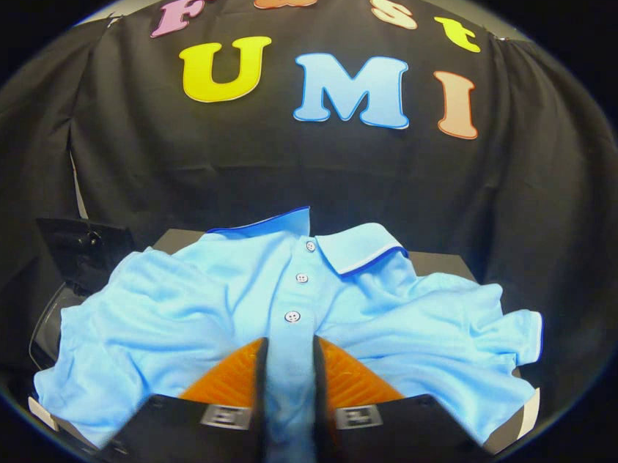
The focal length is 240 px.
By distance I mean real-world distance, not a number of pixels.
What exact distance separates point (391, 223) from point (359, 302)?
28.37 inches

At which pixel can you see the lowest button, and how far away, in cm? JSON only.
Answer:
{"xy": [292, 316], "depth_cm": 15.8}

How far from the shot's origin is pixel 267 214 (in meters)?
0.854

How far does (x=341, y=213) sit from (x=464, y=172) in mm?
500

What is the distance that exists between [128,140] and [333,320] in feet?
3.090

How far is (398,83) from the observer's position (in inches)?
23.19

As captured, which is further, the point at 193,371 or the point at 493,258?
the point at 493,258

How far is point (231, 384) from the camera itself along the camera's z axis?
0.080 metres

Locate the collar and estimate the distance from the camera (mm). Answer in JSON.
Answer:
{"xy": [359, 247], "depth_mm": 215}

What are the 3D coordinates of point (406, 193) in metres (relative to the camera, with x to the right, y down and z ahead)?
(0.339, -0.158, 0.781)

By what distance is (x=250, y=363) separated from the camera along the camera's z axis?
3.95 inches

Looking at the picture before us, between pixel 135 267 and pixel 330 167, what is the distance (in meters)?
0.701

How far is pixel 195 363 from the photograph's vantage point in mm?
110

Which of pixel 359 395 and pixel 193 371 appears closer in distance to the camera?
pixel 359 395

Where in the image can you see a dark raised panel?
(81, 248)

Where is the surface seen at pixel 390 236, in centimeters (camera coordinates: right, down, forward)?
(8.0, 0.4, 22.8)

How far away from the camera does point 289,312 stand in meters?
0.162

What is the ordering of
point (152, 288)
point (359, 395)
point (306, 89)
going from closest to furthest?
1. point (359, 395)
2. point (152, 288)
3. point (306, 89)

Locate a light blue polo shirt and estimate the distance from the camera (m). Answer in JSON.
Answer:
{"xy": [172, 321], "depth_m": 0.131}

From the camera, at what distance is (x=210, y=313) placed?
146mm

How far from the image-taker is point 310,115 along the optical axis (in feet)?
2.216
